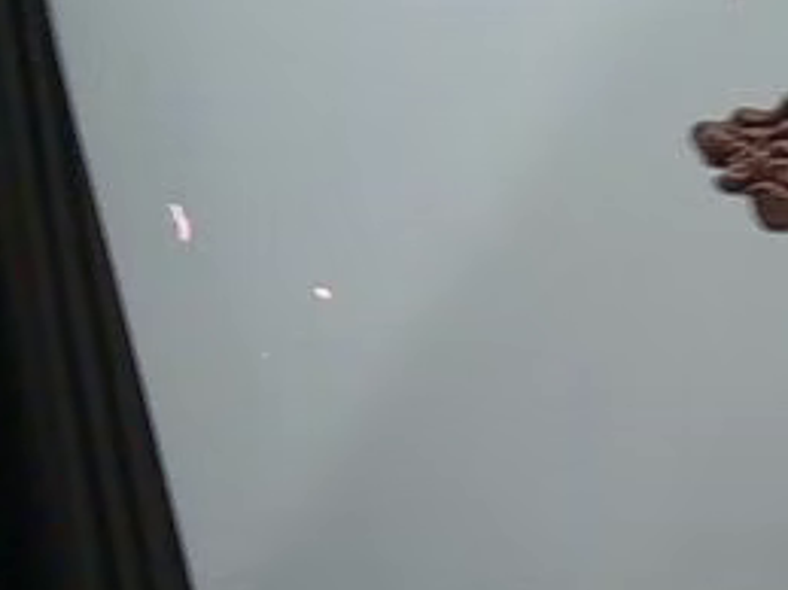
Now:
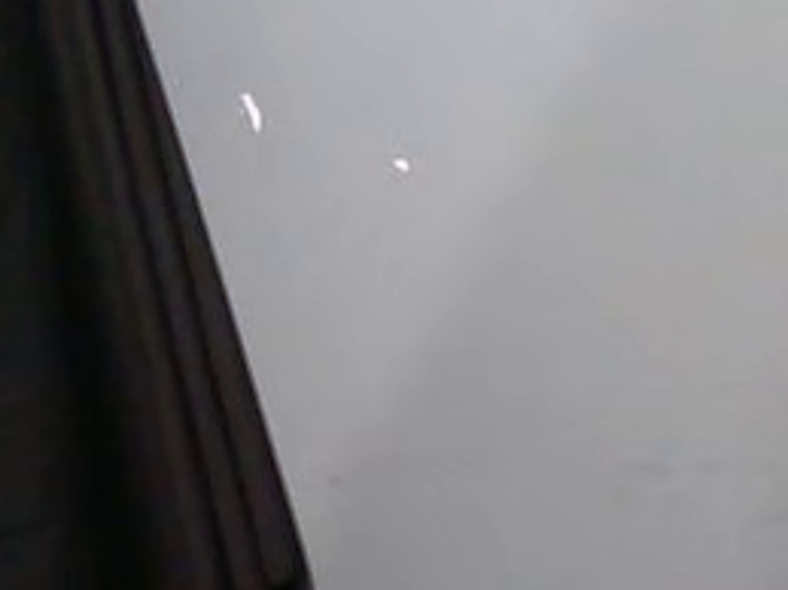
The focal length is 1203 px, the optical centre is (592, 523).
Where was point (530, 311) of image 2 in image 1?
[437, 442]
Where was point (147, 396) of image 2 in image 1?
[58, 488]
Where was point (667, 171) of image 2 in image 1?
[568, 333]
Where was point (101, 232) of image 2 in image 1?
[23, 327]
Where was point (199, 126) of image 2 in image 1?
[125, 228]
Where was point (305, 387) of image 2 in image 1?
[216, 487]
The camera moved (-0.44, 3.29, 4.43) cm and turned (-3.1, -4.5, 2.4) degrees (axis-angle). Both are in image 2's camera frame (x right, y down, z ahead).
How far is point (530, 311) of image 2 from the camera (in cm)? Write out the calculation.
In image 1: (437, 442)
Lens distortion: small
With the camera's turn undone = (437, 442) rotated by (3.1, 4.5, -2.4) degrees = (527, 382)
Parallax in y = 382 − 311 = 71 px
Pixels from centre = 382 − 523 = -141 px
Depth = (focal length × move down − pixels from centre × move ahead) / parallax = (1203 × 3.29 − (-141) × 4.43) / 71 = (3957.87 − (-624.63)) / 71 = 4582.5 / 71 = 64.5 cm
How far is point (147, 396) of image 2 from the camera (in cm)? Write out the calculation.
In image 1: (58, 488)
Lens distortion: small
With the camera's turn undone = (58, 488) rotated by (3.1, 4.5, -2.4) degrees = (164, 445)
Parallax in y = 445 − 396 = 49 px
Pixels from centre = 445 − 523 = -78 px
Depth = (focal length × move down − pixels from centre × move ahead) / parallax = (1203 × 3.29 − (-78) × 4.43) / 49 = (3957.87 − (-345.54)) / 49 = 4303.41 / 49 = 87.8 cm
